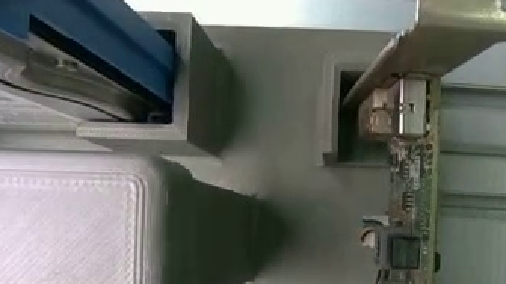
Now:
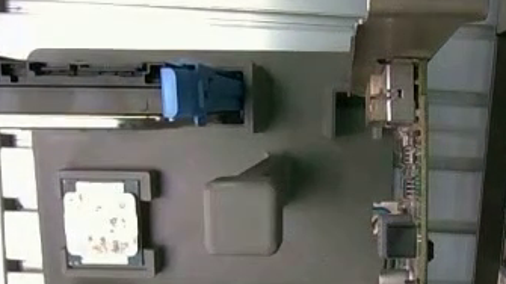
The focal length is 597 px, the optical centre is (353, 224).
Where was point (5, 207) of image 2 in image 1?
out of view
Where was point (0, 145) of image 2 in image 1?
out of view
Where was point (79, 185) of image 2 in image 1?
out of view
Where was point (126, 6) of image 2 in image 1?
out of view
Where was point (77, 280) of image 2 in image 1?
out of view
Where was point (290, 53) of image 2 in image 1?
[264, 27]
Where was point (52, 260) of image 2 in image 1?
out of view
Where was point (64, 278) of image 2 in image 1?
out of view
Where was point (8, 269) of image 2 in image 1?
out of view
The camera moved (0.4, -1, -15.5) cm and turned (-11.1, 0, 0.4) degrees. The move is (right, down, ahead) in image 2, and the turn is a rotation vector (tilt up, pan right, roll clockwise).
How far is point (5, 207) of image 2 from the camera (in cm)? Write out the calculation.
In image 1: out of view, so can't triangulate
Depth by eye: about 38.2 cm
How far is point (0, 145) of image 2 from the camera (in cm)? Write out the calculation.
In image 1: out of view, so can't triangulate
Depth by eye: about 37.3 cm
